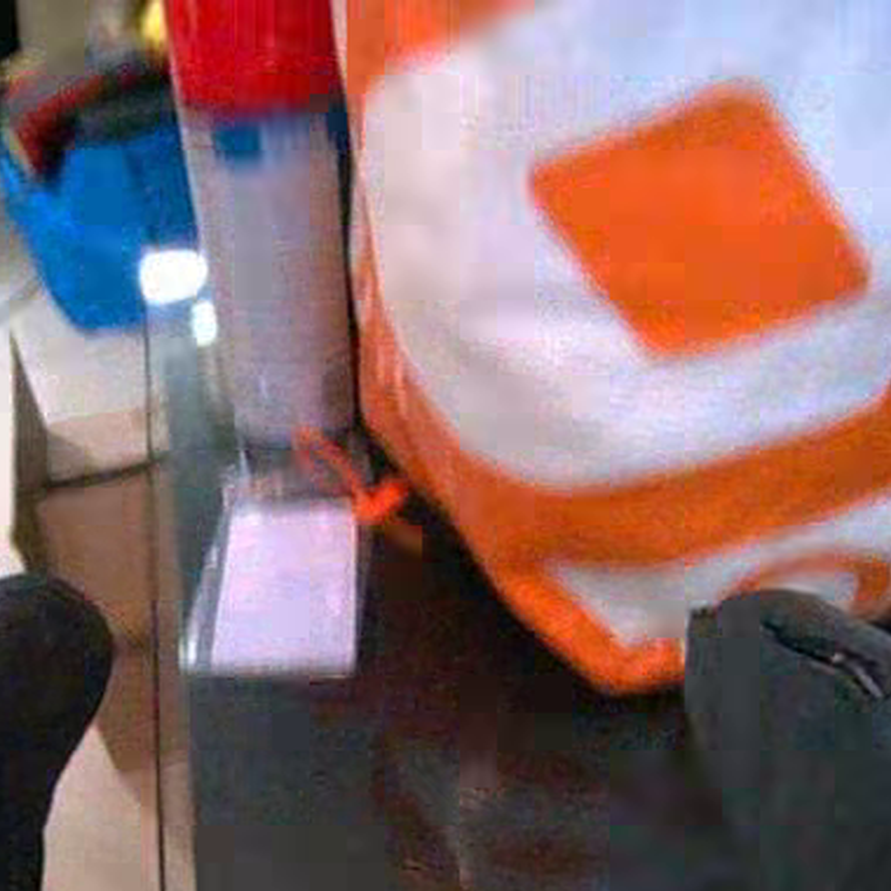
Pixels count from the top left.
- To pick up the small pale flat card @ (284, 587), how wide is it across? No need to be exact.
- about 54 millimetres
